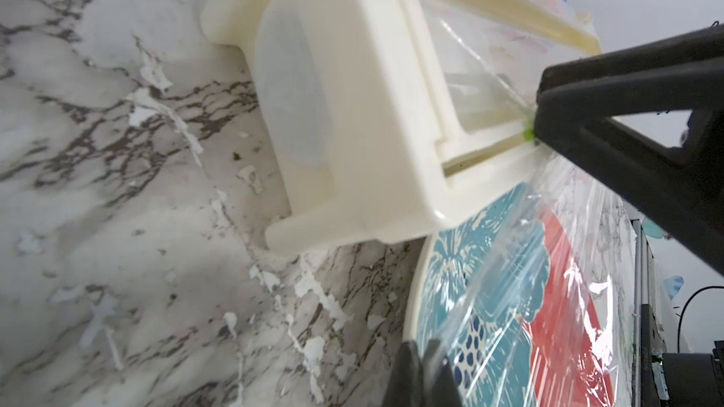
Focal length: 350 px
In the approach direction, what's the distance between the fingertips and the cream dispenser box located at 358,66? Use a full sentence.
The axial distance from the jaws to the cream dispenser box located at 358,66 is 1.5 cm.
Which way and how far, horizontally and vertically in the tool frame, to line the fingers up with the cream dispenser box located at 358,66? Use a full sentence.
The alignment correction needed for the cream dispenser box located at 358,66 in the end effector's frame is 1.2 cm to the left and 7.0 cm up.
